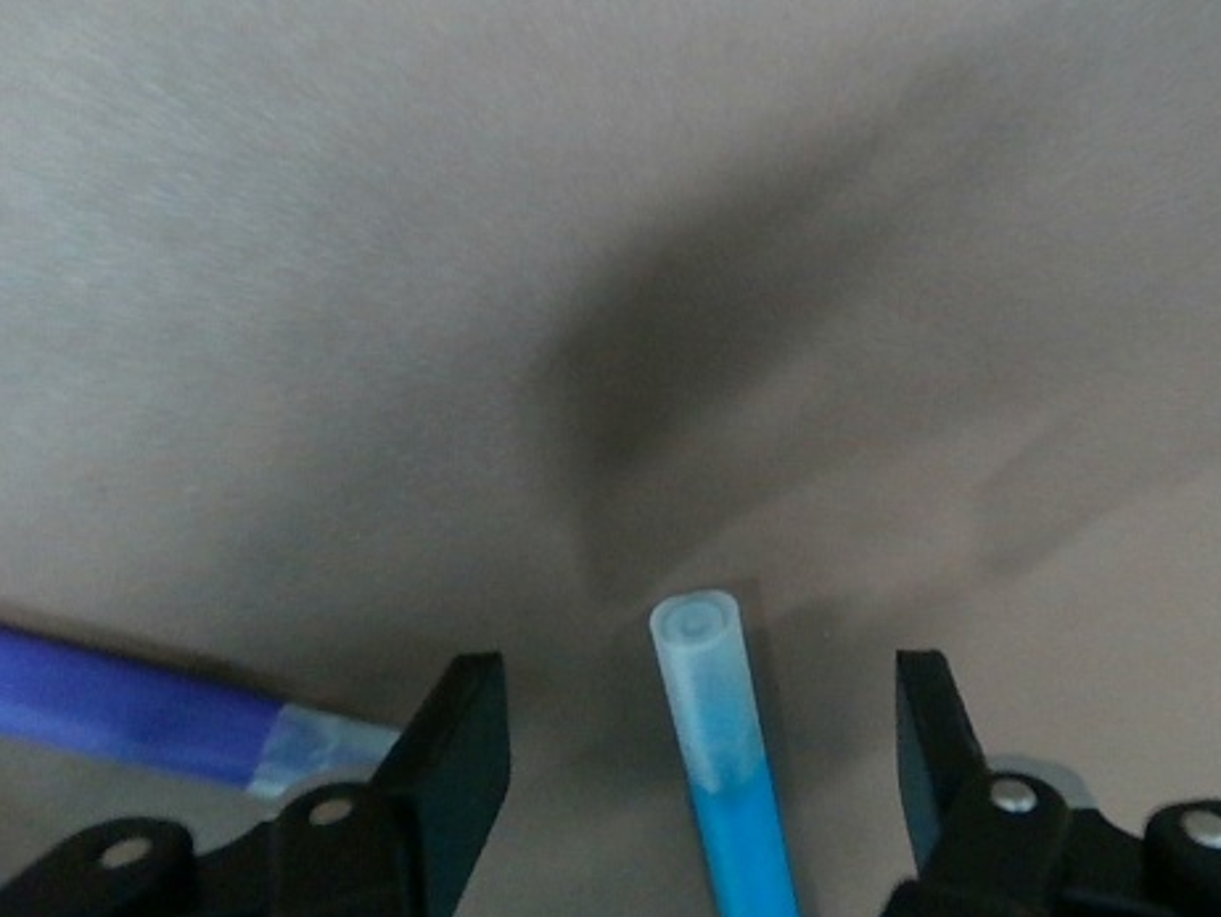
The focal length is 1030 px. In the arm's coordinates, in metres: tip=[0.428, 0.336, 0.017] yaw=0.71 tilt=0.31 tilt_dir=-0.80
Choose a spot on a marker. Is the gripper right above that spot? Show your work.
Marker: pixel (730, 780)
Spot straight below the gripper: (701, 651)
Gap right in the image ≈ 0.004 m
Gap up in the image ≈ -0.029 m
Image right, in the arm's axes = (cos(yaw), sin(yaw)) = (cos(0.71), sin(0.71)) = (0.758, 0.652)
Image up, in the arm's axes = (-sin(yaw), cos(yaw)) = (-0.652, 0.758)
Move = gap right * image right + gap up * image up = 0.004 * (0.758, 0.652) + (-0.029) * (-0.652, 0.758) = (0.022, -0.019) m
Target = tip + move = (0.428, 0.336) + (0.022, -0.019) = (0.450, 0.317) m
Length of the move = sqrt(0.022^2 + (-0.019)^2) = 0.029 m
Lined up (within 0.02 m)? 0.029 >= 0.02, so no
